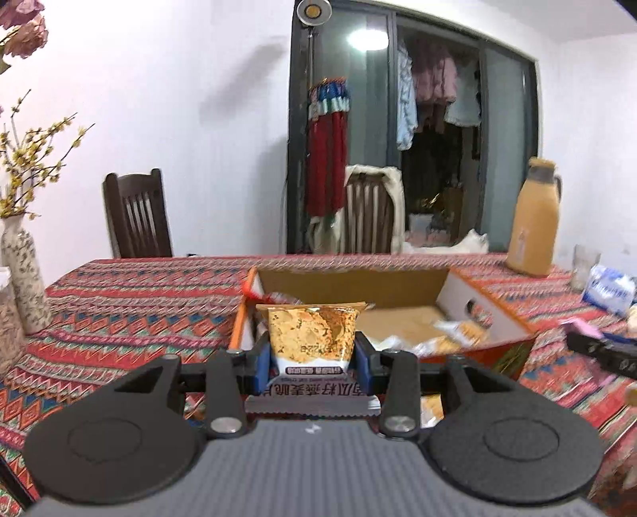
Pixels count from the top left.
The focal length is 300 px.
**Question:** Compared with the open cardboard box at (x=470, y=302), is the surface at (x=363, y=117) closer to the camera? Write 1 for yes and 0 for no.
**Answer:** 0

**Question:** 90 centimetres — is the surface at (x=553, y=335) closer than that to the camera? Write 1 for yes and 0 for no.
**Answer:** 1

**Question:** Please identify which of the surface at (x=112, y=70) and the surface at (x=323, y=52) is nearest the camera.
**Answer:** surface at (x=112, y=70)

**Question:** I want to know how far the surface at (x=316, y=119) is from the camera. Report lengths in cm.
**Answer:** 147.4

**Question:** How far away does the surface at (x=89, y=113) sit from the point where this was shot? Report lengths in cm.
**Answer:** 56.1

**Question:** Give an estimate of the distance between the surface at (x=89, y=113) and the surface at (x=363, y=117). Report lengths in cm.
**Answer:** 185.5

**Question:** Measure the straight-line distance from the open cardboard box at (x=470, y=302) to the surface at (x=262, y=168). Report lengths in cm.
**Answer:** 172.3

